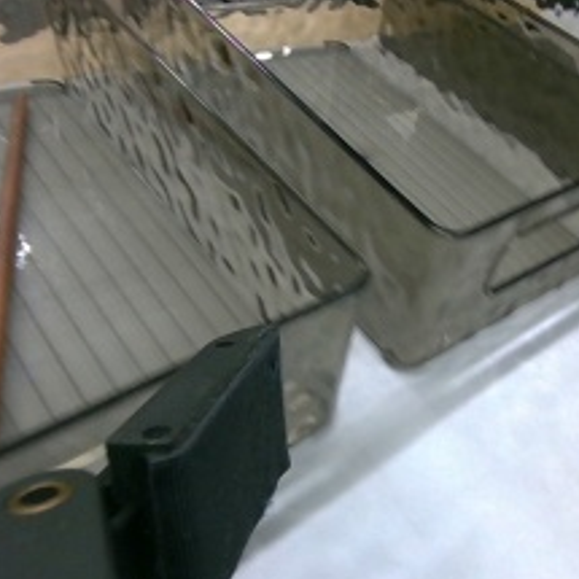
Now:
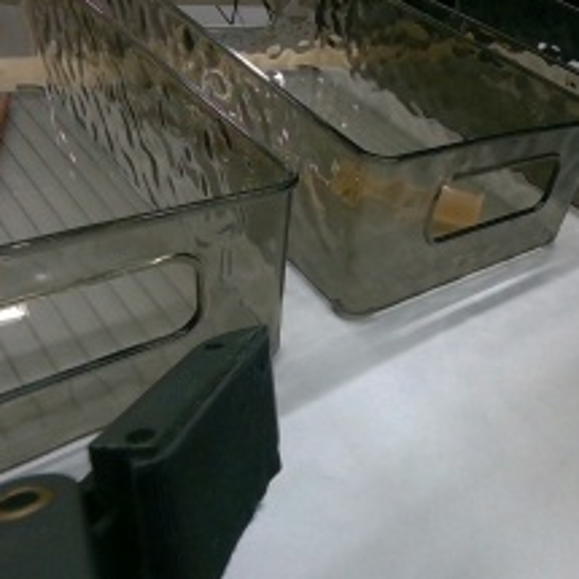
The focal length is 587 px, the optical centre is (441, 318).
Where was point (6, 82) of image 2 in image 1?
[20, 76]
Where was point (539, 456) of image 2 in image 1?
out of view
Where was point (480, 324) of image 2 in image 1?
[532, 369]
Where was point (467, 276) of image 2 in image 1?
[516, 310]
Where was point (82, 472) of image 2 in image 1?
hidden
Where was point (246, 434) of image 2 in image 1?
on the gripper
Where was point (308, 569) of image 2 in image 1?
out of view
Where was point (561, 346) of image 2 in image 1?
out of view
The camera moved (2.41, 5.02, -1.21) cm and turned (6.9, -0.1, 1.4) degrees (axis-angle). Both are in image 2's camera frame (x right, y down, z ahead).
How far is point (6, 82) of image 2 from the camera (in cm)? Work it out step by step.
In image 1: (20, 76)
Lens distortion: small
Corrected for the turn = (20, 76) rotated by (-6.9, 0.1, -1.4) degrees = (33, 165)
Shift in y = 165 - 82 = 83 px
Pixels from centre = 165 - 318 = -153 px
Depth = (focal length × move down - pixels from centre × move ahead) / shift = (587 × 5.02 - (-153) × (-1.21)) / 83 = (2946.74 - 185.13) / 83 = 2761.61 / 83 = 33.3 cm
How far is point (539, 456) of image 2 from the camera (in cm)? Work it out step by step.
In image 1: out of view, so can't triangulate
Depth by eye ≈ 21.7 cm
